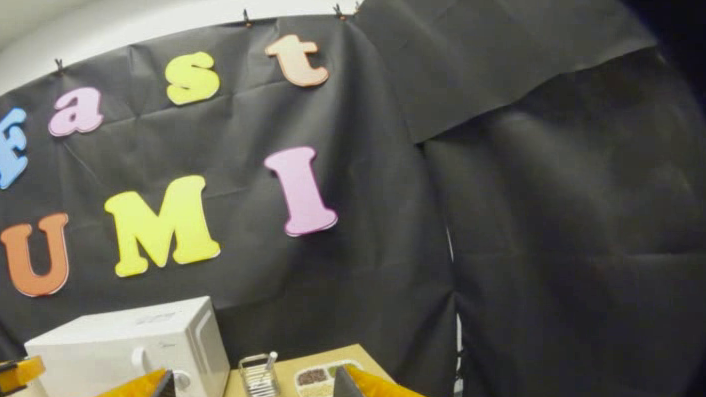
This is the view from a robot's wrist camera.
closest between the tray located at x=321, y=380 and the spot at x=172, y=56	the tray located at x=321, y=380
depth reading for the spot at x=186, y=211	880mm
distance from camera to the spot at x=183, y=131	932mm
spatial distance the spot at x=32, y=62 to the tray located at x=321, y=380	2100mm
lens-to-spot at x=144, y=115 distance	901mm
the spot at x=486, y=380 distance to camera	897mm
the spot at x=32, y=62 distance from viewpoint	951mm
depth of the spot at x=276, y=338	875mm
